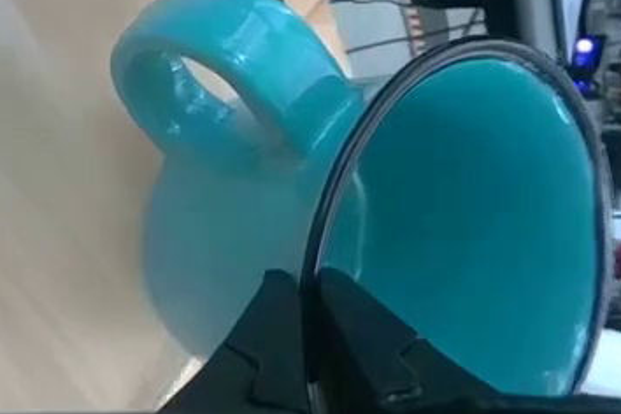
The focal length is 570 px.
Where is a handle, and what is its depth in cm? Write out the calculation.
Pixel: (214, 23)
Opposite edges: (150, 3), (303, 156)
Size in the image = √((303 - 150)² + (156 - 3)²) = 216 px
Real size ≈ 4.9 cm
Depth = focal length · real size / size in the image = 570 · 4.9 / 216 = 12.9 cm
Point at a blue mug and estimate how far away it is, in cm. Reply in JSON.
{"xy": [469, 234], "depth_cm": 16.7}
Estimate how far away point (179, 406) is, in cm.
5.9
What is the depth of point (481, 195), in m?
0.163
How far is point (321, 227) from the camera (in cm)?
10.1
